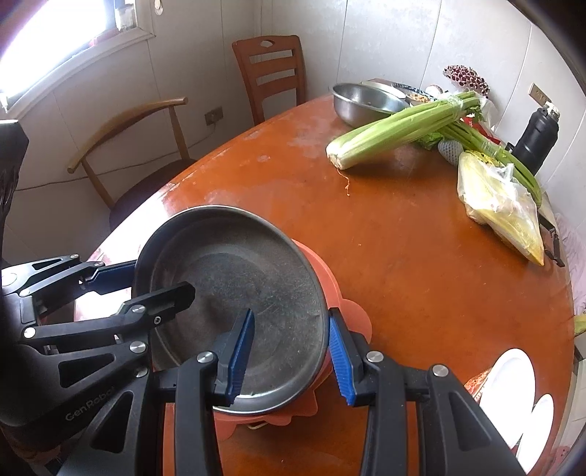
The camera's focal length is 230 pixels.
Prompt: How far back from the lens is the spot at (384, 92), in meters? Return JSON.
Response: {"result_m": 0.359}

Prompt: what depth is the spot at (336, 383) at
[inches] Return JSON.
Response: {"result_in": 6.3}

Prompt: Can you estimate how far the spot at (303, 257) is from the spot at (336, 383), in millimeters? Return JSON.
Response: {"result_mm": 116}

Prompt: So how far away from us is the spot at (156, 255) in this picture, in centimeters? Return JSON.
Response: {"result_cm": 13.5}

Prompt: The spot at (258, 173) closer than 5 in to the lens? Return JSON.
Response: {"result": false}

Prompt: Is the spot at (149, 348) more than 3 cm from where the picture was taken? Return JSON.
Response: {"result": true}

